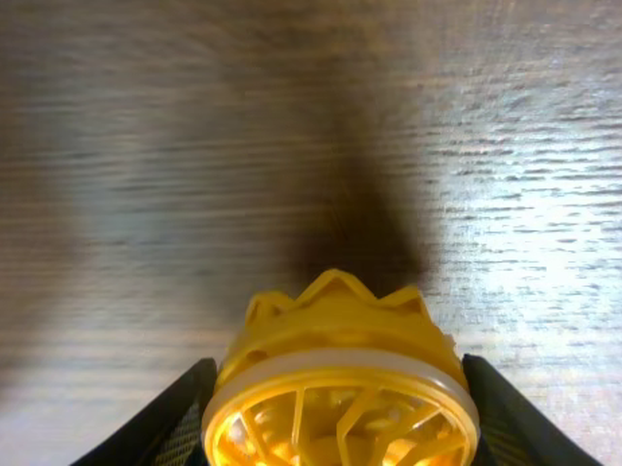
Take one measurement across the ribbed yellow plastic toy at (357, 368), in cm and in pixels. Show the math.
Physical span ≈ 4.4 cm
Endpoints: (221, 368), (461, 368)
Span in pixels = 461 - 221 = 240 px
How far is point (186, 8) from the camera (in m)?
0.070
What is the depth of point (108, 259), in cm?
10.3
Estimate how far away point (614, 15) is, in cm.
7.0
